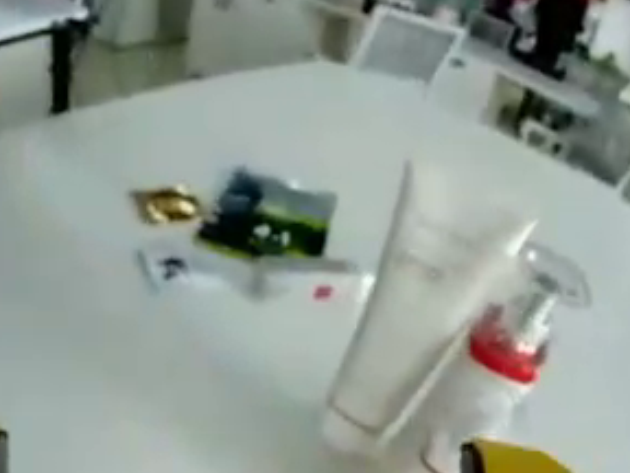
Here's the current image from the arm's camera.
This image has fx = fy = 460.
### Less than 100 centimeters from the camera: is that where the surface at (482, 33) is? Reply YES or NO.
NO

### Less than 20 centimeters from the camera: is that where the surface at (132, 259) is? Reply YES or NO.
NO

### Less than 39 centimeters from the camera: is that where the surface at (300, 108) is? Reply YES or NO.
NO

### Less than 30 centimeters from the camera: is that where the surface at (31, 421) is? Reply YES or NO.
YES

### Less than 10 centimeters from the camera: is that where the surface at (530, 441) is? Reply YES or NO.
NO

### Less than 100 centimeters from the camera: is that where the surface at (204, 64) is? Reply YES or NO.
NO

